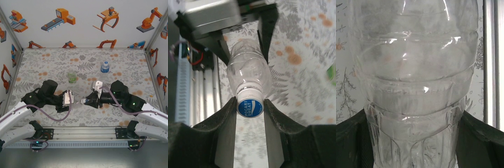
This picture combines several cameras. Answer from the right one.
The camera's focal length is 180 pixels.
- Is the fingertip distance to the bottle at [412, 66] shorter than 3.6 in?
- Yes
